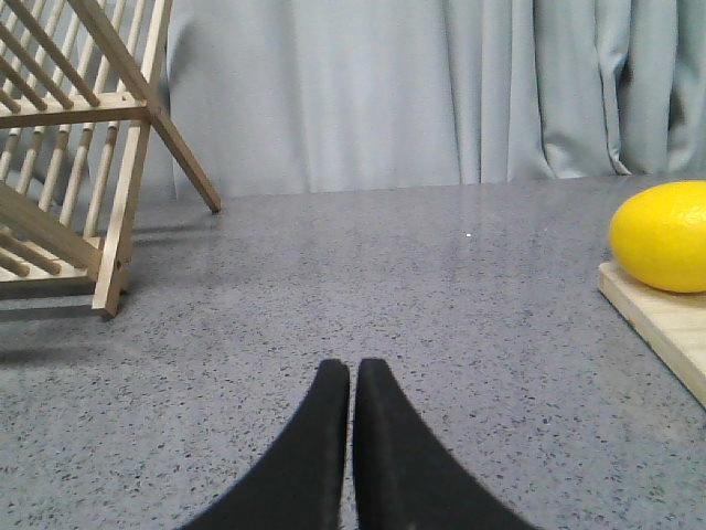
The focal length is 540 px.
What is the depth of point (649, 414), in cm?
25.9
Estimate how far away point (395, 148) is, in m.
0.695
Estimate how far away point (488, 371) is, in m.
0.302
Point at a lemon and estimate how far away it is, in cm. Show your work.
Location: (658, 226)
Opposite edges: (657, 186), (657, 288)
Span in pixels = 288 - 186 = 102 px
Actual span: about 6.2 cm
Distance = focal length * actual span / span in pixels = 540 * 6.2 / 102 = 32.8 cm
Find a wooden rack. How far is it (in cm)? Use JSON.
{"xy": [70, 71], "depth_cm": 42.2}
